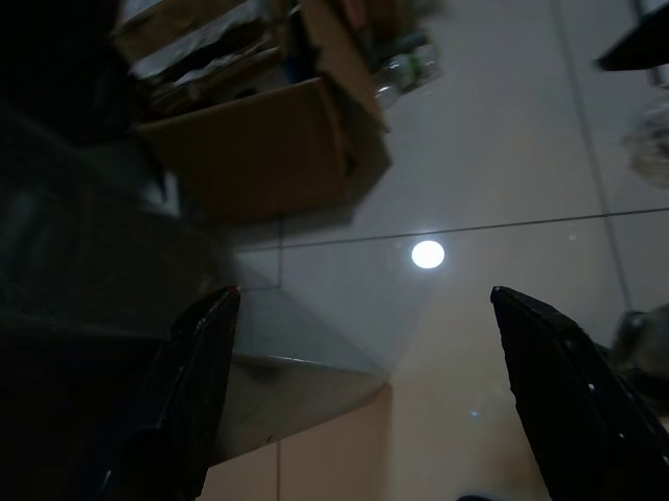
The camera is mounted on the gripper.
Which is further into the scene, the spot at pixel (202, 74) or the spot at pixel (448, 23)?
=> the spot at pixel (448, 23)
What is the depth value of the spot at pixel (370, 191)? Answer in cm. Round it. Spell it out.
=> eighty-five centimetres
Distance of the spot at pixel (224, 74) from the lens? Answer in cm. Round it. Spell it out.
=> fifty-one centimetres
How far into the scene is the spot at pixel (293, 191), counting from the camera? Answer in cm. Round it. Spell it out.
=> seventy-nine centimetres
How far off is the spot at pixel (366, 185) from whoever took this picture? Answer in cm. Round it. Spell it out.
=> eighty-six centimetres
what depth is the spot at pixel (423, 71) at
Answer in cm. Round it. Spell it out.
=> eighty-seven centimetres
